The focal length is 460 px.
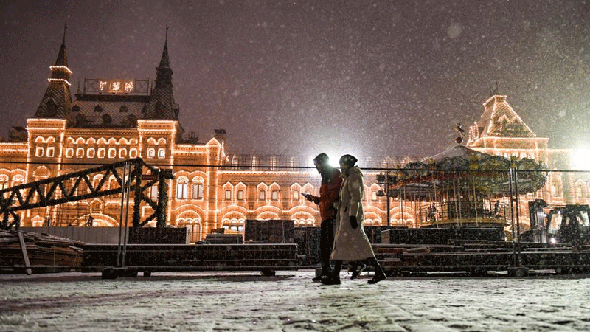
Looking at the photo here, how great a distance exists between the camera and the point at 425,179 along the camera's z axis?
17734 mm

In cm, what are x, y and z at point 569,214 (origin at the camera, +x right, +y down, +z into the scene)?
(894, 157, 1488)

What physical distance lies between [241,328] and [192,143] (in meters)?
44.9

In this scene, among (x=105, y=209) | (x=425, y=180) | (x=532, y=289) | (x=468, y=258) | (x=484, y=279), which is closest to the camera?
(x=532, y=289)

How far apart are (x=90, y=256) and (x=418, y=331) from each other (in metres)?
7.98

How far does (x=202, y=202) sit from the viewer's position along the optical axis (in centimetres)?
4309

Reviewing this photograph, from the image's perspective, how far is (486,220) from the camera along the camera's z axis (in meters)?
17.4

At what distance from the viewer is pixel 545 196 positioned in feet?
135

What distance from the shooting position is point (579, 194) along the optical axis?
21359 millimetres

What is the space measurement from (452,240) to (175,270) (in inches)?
297

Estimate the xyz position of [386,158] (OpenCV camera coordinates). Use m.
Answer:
(9.19, -0.71, 46.16)

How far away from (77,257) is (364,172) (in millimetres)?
32272

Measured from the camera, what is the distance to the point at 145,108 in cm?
4988

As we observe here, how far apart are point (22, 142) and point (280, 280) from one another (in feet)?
152

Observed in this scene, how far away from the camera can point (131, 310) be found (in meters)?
3.56

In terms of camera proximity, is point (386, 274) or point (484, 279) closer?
point (484, 279)

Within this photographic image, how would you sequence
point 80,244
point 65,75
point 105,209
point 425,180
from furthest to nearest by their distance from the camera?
point 65,75 → point 105,209 → point 425,180 → point 80,244

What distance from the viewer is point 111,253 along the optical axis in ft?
29.5

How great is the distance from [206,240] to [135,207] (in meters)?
8.06

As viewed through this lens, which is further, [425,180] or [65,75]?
[65,75]

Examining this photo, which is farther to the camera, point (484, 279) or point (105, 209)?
point (105, 209)

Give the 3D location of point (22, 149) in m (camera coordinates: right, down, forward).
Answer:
(-26.82, -1.63, 45.03)

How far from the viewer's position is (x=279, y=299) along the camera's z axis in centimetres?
434
